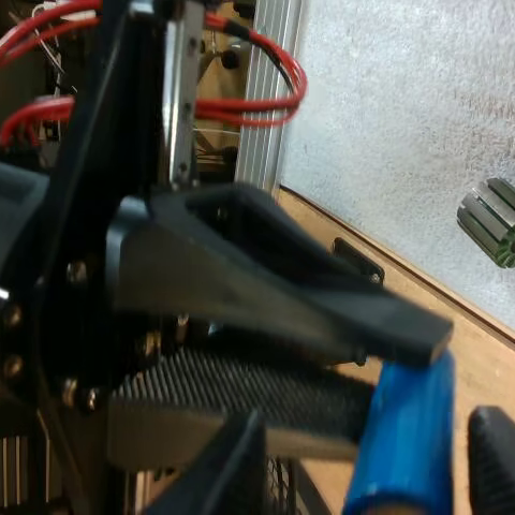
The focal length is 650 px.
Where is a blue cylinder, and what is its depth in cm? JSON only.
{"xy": [403, 467], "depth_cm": 11.1}
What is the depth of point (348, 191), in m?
0.579
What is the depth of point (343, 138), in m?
0.583
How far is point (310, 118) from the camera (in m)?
0.633
